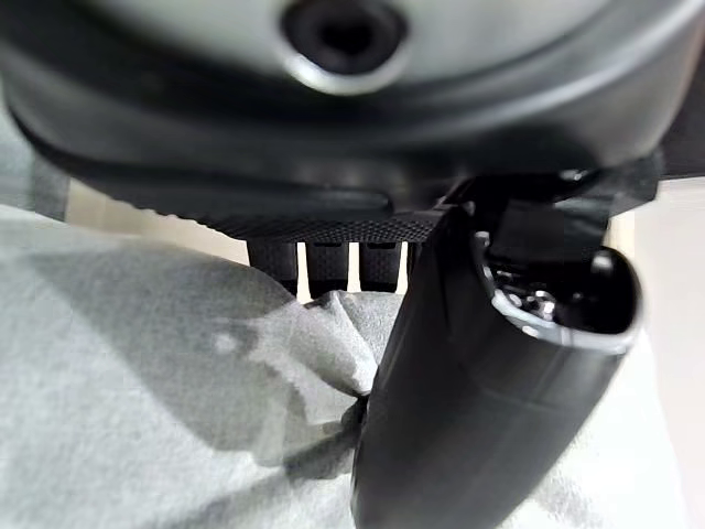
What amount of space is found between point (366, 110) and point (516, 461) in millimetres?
69

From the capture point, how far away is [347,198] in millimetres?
63

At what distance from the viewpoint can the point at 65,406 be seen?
7.4cm

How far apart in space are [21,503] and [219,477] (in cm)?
3.7

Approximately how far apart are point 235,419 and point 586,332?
8.3 centimetres

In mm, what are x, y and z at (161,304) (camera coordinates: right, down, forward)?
(-57, 8, 93)

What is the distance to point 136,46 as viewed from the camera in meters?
0.043

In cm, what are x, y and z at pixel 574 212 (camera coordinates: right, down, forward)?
(3.6, -1.1, 5.9)

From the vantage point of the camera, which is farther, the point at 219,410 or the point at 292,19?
the point at 219,410

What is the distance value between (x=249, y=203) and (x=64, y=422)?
0.210 ft

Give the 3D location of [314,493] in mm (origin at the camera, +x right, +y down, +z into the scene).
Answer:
(-14, 57, 88)

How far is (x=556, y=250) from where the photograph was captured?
0.062m

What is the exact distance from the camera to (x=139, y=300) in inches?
3.57

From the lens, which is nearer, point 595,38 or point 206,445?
point 595,38

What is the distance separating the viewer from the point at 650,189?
6.2 centimetres

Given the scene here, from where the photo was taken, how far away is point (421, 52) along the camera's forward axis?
46 millimetres

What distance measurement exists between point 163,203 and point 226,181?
0.016 m

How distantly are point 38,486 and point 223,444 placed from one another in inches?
1.40

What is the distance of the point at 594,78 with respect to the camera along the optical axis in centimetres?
4.8

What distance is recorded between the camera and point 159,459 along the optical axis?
3.06 inches

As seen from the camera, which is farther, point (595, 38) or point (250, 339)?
point (250, 339)
